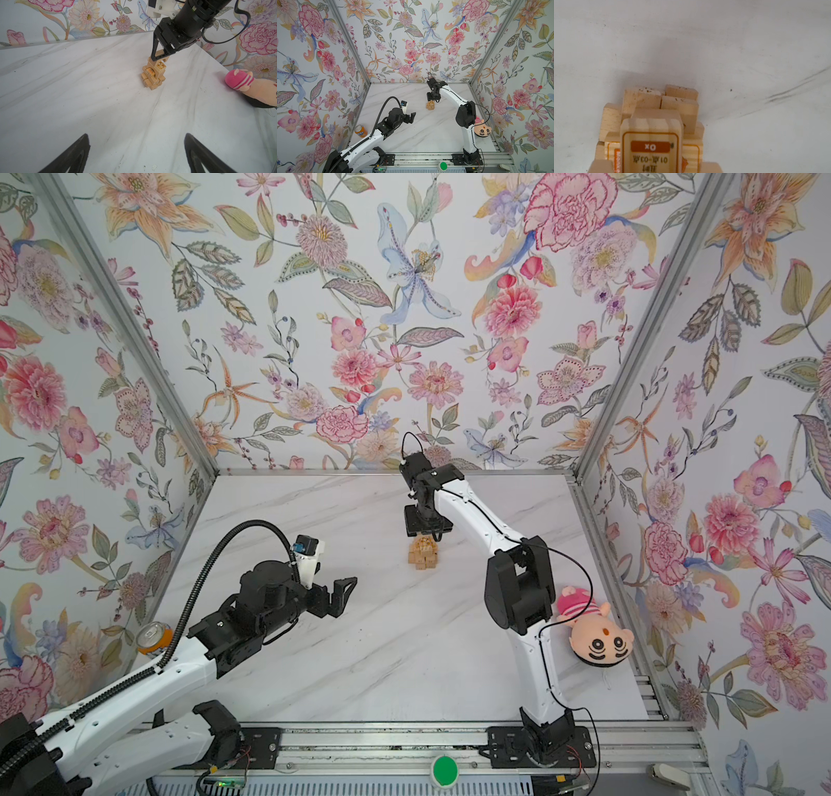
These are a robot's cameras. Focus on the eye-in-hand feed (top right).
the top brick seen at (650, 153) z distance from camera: 11.1 cm
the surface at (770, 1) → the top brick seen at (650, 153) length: 15.0 cm
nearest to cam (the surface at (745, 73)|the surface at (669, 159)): the surface at (669, 159)
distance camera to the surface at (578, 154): 19.3 cm
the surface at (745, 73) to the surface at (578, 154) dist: 15.6 cm
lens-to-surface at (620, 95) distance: 19.1 cm
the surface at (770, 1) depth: 19.8 cm
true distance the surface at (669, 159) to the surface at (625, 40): 10.7 cm
